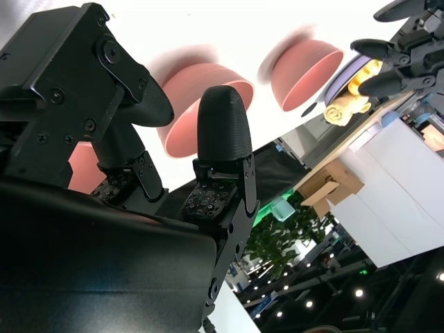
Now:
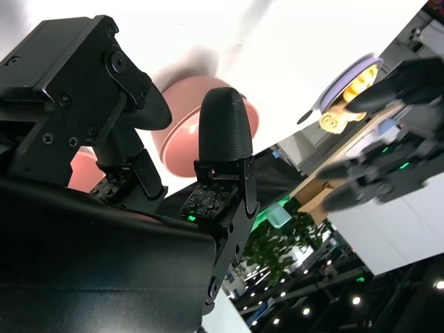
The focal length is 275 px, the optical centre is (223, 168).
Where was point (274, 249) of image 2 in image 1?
[277, 243]
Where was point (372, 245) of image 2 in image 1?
[376, 238]
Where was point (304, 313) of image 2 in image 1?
[307, 306]
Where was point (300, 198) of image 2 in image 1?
[302, 191]
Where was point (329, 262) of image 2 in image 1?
[331, 255]
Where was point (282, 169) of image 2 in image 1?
[285, 163]
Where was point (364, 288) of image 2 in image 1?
[367, 280]
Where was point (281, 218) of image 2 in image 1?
[285, 211]
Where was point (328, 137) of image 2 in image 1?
[331, 130]
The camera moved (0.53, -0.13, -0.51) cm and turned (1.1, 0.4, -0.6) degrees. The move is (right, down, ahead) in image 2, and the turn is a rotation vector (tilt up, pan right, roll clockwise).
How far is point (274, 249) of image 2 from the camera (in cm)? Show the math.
Same point in image 1: (277, 243)
Lens distortion: small
With the camera's turn undone = (277, 243) rotated by (-1.1, -0.4, 0.6) degrees = (274, 249)
Disparity in x = 274 - 274 = 0 px, too small to triangulate
Depth by eye ≈ 371.3 cm
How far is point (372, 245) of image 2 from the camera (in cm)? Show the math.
Same point in image 1: (376, 238)
Lens distortion: small
With the camera's turn undone = (376, 238) rotated by (-1.1, -0.4, 0.6) degrees = (374, 245)
Disparity in x = 374 - 372 = 2 px, too small to triangulate
Depth by eye ≈ 233.5 cm
